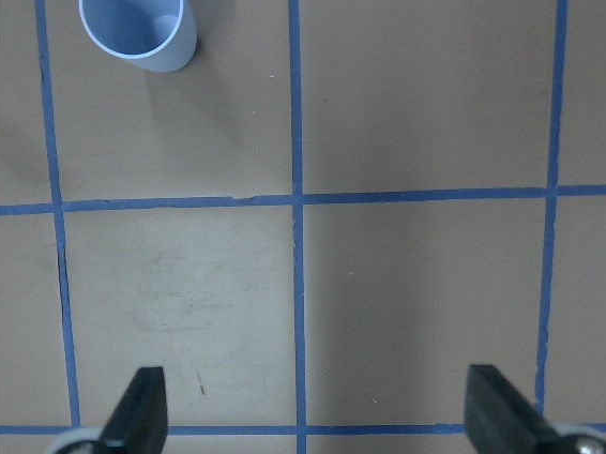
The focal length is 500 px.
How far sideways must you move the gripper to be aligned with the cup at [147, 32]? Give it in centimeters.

left: 14.1

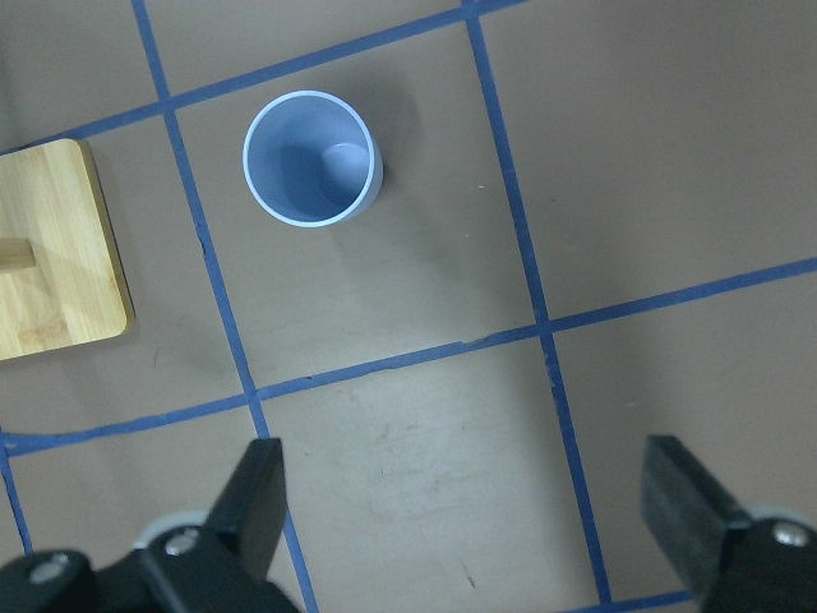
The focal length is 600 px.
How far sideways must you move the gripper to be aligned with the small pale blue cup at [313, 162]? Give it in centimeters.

left: 9.6

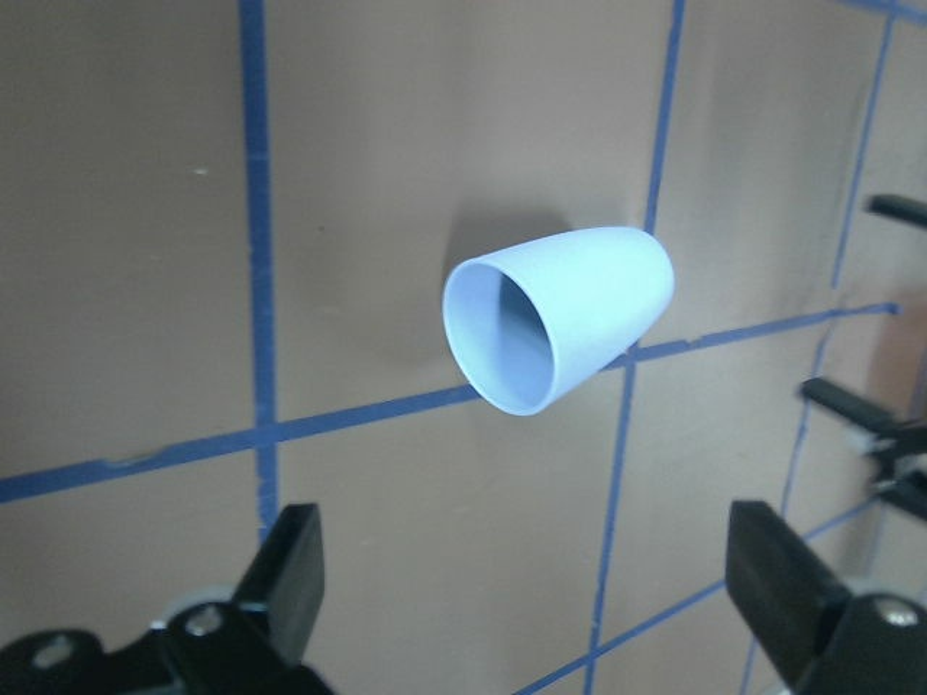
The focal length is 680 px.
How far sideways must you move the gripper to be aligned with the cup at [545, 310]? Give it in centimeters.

right: 1.5

